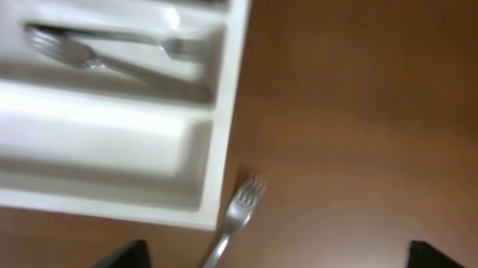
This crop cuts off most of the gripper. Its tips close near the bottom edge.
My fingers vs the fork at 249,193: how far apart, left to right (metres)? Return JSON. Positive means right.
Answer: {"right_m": -0.029}
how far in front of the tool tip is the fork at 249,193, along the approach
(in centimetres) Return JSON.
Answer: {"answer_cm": 25.3}
